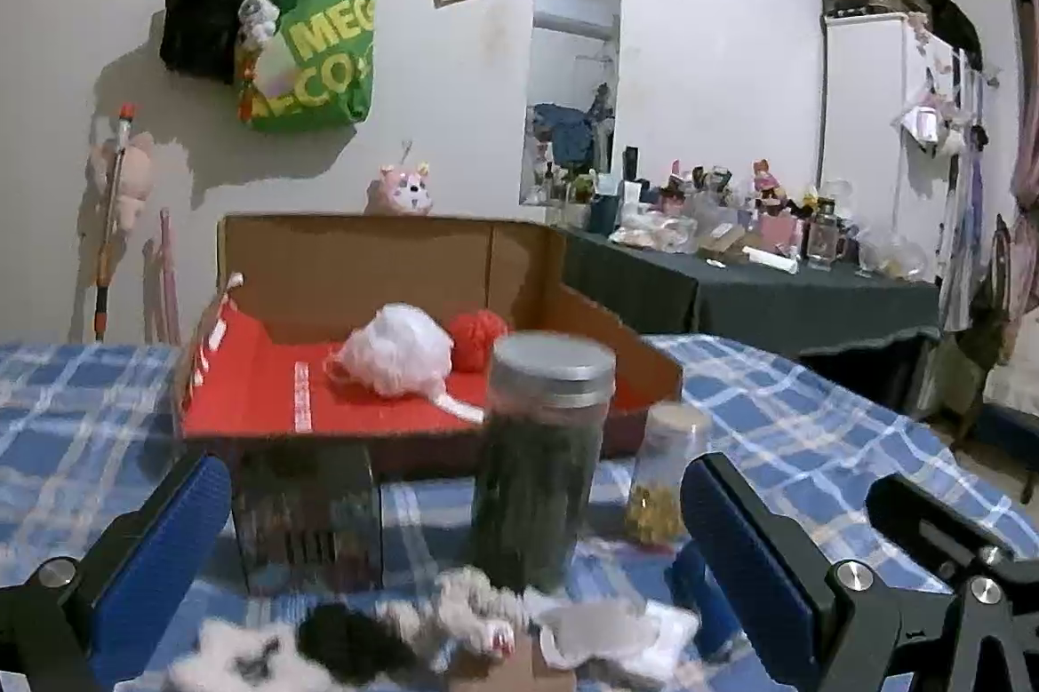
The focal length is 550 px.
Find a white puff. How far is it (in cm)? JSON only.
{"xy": [400, 348], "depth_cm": 43.2}
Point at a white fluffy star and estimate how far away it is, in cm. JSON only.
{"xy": [244, 675], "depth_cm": 17.9}
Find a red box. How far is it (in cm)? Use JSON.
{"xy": [387, 409], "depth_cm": 43.1}
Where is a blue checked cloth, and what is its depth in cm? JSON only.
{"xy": [13, 444], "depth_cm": 29.8}
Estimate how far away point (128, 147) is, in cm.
113.2
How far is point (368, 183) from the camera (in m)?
1.397
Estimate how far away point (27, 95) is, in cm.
106.7
